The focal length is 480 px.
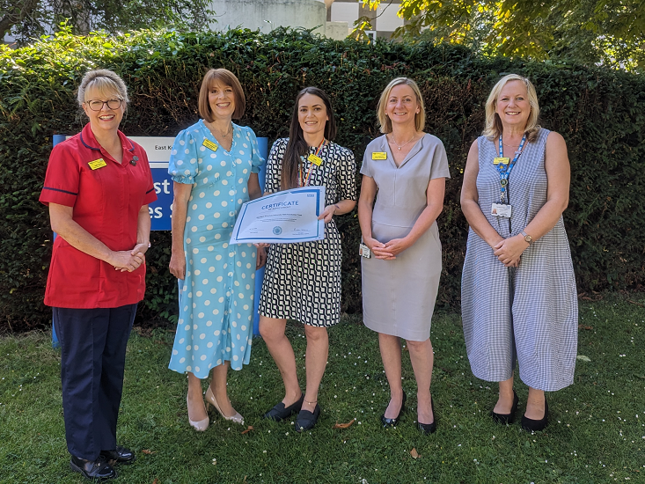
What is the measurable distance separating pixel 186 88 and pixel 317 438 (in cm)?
326

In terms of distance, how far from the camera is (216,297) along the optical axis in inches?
120

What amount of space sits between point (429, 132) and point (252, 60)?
194cm

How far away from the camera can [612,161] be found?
5747 millimetres

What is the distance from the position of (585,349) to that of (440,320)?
143cm

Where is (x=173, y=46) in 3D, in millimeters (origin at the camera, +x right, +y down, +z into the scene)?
(-1357, -1785, 4365)

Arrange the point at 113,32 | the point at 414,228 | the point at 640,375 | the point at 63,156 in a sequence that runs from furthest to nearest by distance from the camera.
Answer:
the point at 113,32 > the point at 640,375 > the point at 414,228 > the point at 63,156

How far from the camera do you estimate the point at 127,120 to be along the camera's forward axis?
4.48 metres

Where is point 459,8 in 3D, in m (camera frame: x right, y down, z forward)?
(1.96, -3.34, 6.89)

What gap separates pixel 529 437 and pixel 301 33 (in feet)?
13.3

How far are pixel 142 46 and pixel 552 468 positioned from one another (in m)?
4.70

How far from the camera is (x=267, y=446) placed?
10.0ft

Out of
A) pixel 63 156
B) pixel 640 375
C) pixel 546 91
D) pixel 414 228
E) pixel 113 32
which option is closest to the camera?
pixel 63 156

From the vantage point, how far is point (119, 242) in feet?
8.42

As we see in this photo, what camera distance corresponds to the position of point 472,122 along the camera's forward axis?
5044 mm

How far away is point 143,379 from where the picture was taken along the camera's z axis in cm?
394

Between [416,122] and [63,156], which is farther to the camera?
[416,122]

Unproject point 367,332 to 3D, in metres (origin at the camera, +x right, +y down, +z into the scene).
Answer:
(0.47, 0.94, 5.01)

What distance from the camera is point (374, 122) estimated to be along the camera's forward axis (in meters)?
4.83

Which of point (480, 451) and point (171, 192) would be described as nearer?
point (480, 451)

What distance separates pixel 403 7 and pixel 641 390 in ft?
20.5

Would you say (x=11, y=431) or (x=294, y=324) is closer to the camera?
(x=11, y=431)

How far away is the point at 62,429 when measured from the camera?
10.6 feet
